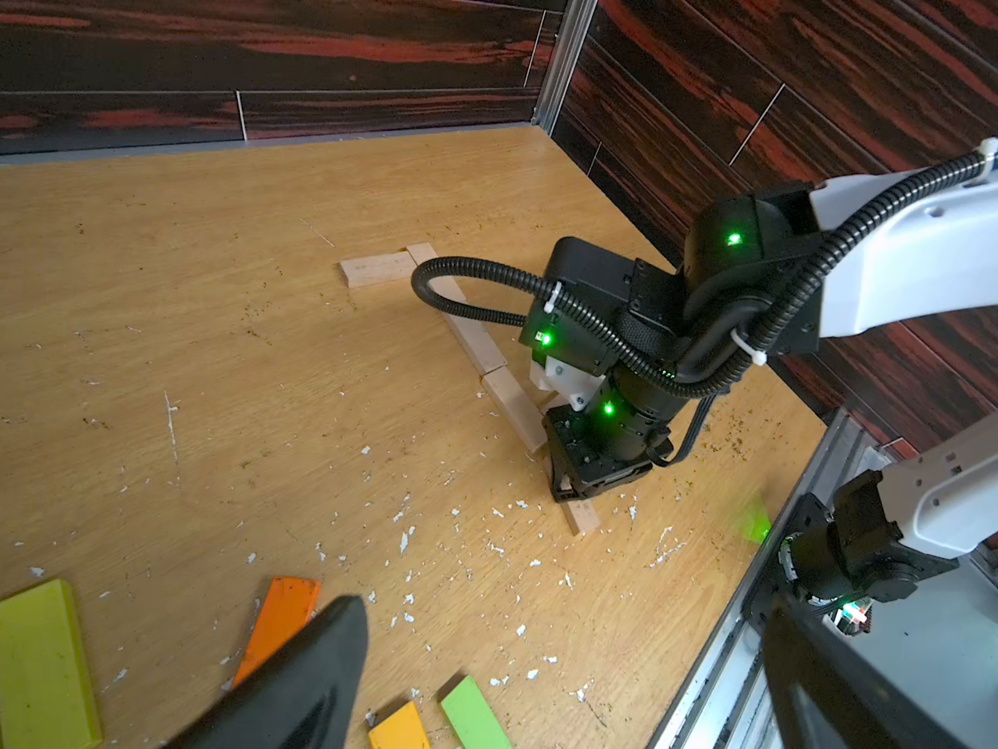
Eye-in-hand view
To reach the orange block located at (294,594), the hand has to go left.
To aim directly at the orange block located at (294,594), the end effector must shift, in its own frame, down.
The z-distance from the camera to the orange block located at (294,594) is 282 millimetres.
